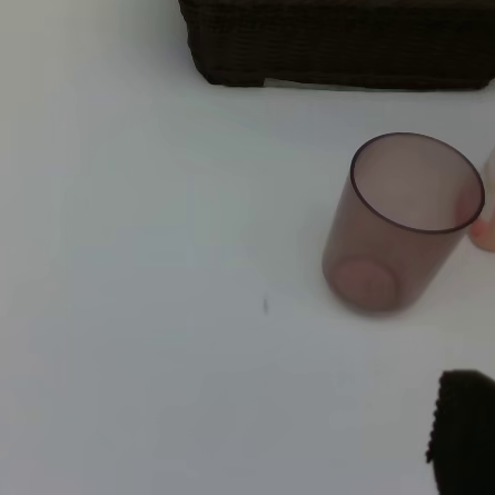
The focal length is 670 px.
Prompt: Which side should I shove the mauve cup from, right or left, so it slides out of the frame across the more distant side edge?
Response: Right.

Prompt: Is the strip of image to the left of the mauve cup wider than the strip to its right?
Response: Yes.

